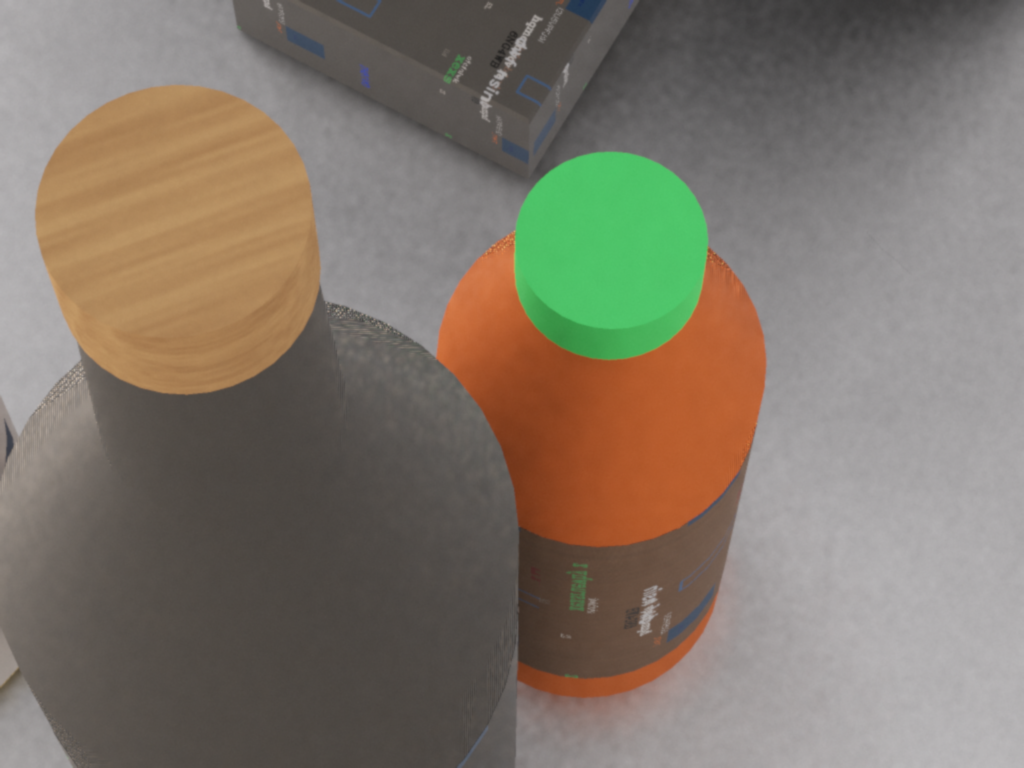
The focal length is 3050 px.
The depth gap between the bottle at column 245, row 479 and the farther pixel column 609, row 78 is 12 in.
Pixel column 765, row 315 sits 26 in from the camera.
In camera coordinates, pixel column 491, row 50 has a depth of 25 in.
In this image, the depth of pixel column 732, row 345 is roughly 20 in.
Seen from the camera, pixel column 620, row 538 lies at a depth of 21 in.
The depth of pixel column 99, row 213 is 13 in.
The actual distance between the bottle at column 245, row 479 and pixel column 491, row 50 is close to 11 in.
